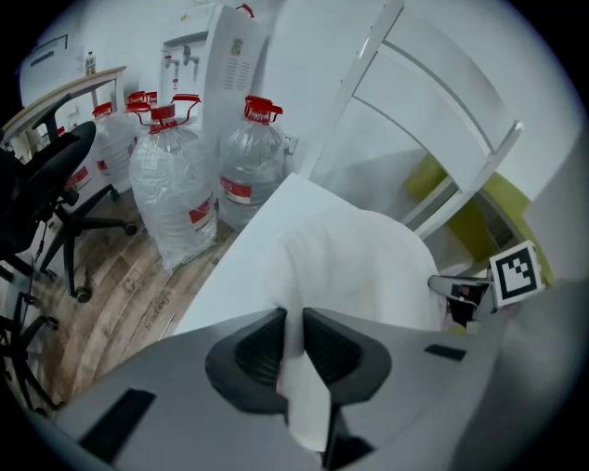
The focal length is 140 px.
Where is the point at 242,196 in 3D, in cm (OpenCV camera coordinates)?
(-22.0, -16.8, 57.0)

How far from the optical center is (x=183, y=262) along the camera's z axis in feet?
1.794

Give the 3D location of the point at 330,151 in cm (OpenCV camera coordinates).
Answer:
(17.0, -40.0, 60.2)

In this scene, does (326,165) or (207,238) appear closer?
(207,238)

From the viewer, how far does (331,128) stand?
526mm

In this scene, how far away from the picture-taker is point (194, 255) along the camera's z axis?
1.845 ft

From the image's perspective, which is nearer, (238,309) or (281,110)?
(238,309)

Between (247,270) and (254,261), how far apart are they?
1.4cm

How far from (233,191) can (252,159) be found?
171 millimetres

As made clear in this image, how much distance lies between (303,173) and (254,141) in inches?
10.73

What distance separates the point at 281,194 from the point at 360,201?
659 mm

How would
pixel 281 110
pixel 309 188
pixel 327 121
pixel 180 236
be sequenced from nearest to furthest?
pixel 309 188, pixel 281 110, pixel 180 236, pixel 327 121

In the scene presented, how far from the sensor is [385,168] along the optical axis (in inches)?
22.49

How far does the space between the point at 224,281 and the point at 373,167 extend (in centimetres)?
74.6

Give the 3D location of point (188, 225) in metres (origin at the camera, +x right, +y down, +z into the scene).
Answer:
(-0.364, -0.036, 0.414)

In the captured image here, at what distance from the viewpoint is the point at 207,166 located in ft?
1.191

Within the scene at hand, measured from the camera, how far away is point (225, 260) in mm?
150

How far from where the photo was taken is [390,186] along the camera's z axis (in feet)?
2.036

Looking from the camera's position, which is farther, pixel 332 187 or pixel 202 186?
pixel 332 187

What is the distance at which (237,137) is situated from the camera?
418 millimetres

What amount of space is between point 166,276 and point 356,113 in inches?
43.10

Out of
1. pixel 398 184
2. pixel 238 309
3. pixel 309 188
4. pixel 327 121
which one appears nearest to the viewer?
pixel 238 309

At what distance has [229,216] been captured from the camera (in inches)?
26.56
